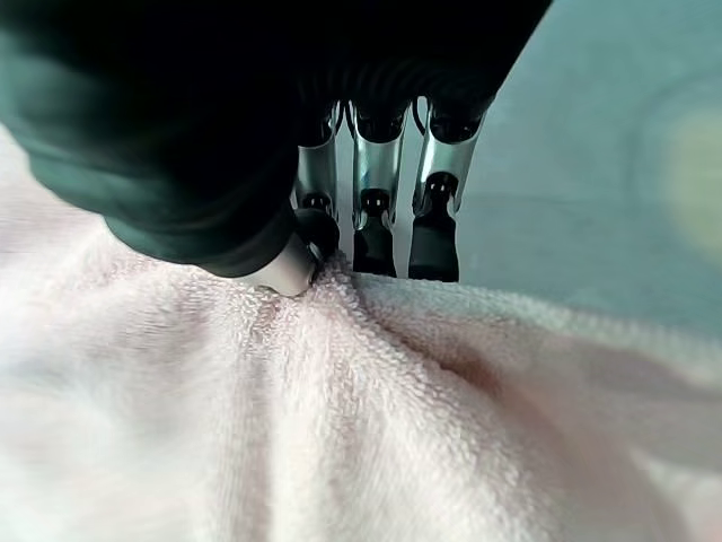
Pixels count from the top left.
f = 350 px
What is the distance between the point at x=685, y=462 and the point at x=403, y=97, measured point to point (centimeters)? 16.3
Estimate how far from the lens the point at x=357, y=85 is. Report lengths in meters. 0.081
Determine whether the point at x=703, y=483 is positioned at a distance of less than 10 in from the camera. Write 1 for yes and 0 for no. 1
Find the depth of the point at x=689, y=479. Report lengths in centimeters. 12.8
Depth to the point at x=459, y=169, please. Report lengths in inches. 4.7
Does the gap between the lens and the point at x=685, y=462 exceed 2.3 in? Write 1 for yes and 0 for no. 1
